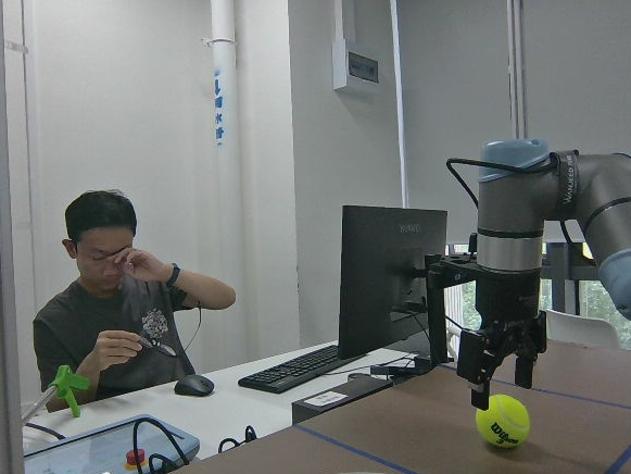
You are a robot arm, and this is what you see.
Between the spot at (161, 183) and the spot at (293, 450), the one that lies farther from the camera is the spot at (161, 183).
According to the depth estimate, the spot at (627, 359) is 1.04 m from the camera.
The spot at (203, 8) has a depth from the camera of 2.92 m.
